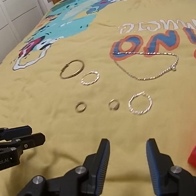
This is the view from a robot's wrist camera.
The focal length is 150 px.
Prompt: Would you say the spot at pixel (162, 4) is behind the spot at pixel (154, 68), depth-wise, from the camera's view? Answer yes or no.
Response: yes

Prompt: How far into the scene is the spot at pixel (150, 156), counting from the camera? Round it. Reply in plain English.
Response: The camera depth at the spot at pixel (150, 156) is 9 cm.

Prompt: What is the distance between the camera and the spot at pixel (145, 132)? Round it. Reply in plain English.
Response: The distance between the lens and the spot at pixel (145, 132) is 19 cm.

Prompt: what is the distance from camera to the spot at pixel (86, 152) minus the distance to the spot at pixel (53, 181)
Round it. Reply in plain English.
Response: The distance from the camera to the spot at pixel (86, 152) exceeds that to the spot at pixel (53, 181) by 13 cm.

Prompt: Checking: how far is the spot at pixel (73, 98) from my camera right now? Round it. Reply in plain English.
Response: As far as I can tell, the spot at pixel (73, 98) is 29 cm from the camera.

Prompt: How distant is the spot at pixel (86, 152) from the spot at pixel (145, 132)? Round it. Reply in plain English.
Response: The 3D distance between the spot at pixel (145, 132) and the spot at pixel (86, 152) comes to 9 cm.

